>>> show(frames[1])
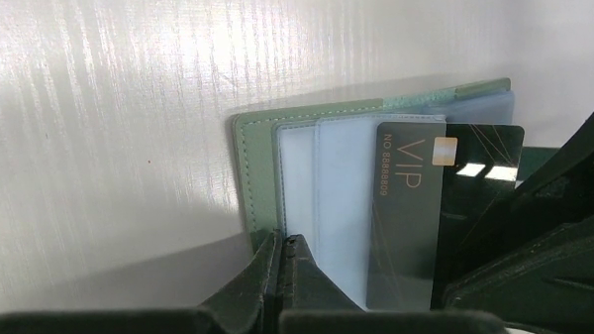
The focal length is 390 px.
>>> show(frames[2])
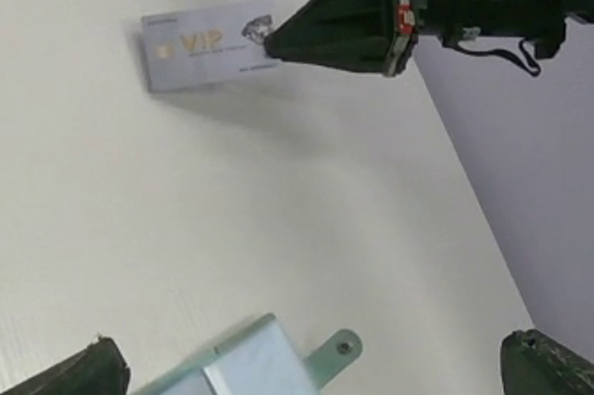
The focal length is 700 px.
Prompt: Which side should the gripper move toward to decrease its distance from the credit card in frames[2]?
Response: Left.

